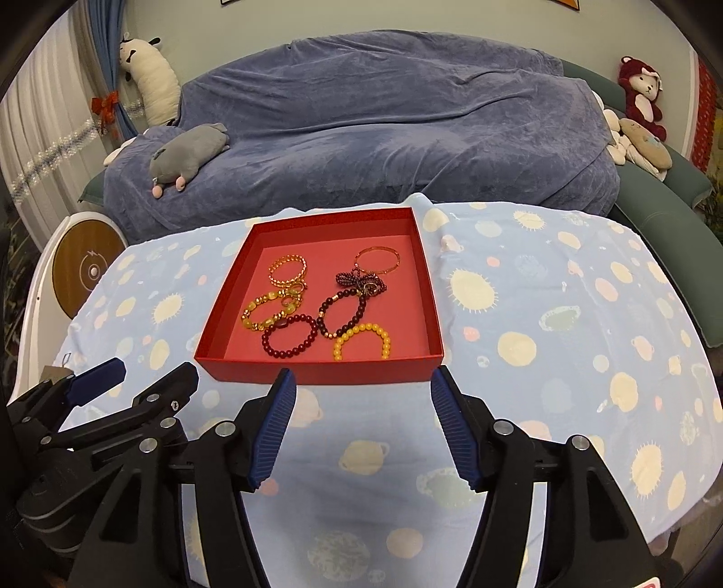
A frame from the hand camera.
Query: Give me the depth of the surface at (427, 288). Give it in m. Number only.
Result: 0.293
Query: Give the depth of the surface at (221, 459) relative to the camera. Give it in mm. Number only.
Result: 61
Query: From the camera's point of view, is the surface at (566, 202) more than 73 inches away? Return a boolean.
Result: false
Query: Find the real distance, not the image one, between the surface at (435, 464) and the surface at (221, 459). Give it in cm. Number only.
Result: 20.2
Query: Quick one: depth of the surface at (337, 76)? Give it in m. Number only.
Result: 0.944
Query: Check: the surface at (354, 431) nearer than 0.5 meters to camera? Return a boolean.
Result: true
